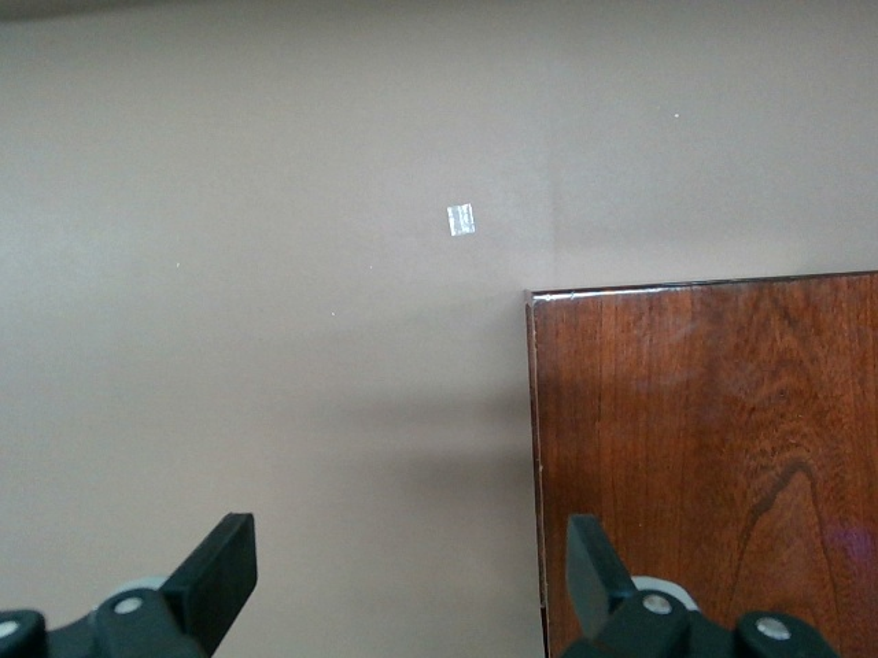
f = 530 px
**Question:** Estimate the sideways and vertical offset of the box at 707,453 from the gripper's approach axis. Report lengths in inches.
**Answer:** The gripper should go 7in to the right and 1in down.

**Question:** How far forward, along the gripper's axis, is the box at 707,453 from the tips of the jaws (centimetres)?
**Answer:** 16cm in the pointing direction.

